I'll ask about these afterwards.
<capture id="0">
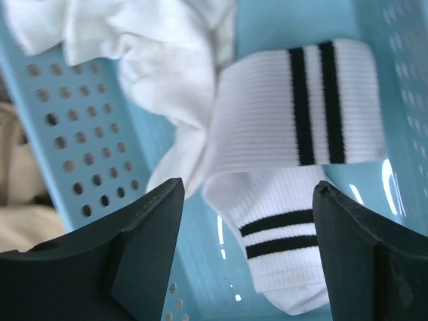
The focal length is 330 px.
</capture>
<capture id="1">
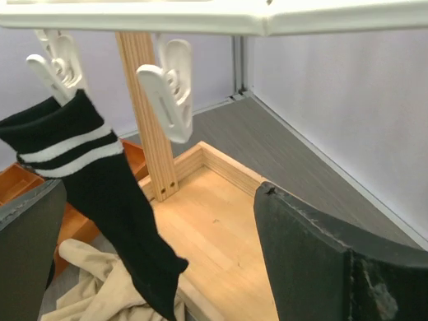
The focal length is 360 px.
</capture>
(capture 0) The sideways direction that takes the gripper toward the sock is right.
